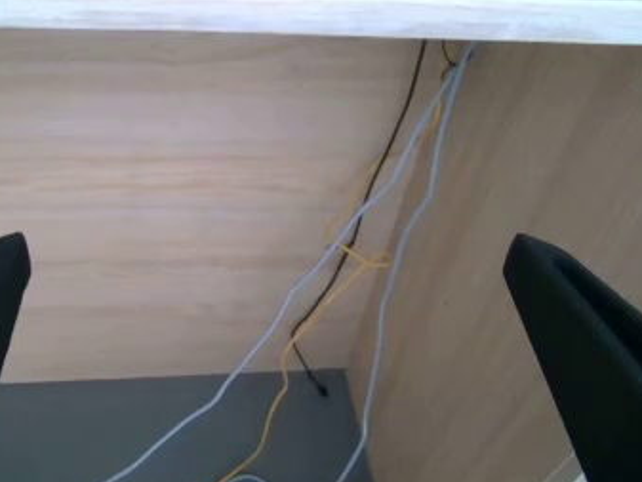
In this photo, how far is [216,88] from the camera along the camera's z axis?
0.817m

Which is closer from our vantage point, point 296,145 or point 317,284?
point 296,145

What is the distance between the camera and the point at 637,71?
586 mm

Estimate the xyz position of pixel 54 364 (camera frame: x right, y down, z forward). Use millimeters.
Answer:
(-484, 228, 1105)

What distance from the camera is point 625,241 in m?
0.589

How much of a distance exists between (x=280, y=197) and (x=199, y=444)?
477mm

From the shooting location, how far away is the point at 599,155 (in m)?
0.624

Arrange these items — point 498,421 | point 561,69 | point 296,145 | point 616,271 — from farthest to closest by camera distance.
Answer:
point 296,145, point 498,421, point 561,69, point 616,271

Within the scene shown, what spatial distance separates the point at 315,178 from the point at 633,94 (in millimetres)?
446

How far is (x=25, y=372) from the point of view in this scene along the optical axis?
110.7 centimetres

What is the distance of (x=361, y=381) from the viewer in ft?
3.866

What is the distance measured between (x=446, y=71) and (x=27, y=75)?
50.8 centimetres

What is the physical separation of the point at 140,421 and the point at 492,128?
0.767m

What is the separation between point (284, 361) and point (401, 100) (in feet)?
1.834

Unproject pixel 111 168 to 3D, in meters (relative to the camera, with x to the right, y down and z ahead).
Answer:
(-0.287, -0.097, 0.860)

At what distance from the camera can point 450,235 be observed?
865 mm

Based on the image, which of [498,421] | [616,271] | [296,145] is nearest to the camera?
[616,271]

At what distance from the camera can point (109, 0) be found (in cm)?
22.1

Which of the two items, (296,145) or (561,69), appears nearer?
(561,69)

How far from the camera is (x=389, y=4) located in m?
0.246

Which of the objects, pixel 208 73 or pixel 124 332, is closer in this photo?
pixel 208 73

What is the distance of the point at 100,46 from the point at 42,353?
0.589 metres

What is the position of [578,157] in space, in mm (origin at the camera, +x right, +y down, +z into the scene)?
(235, -75, 648)
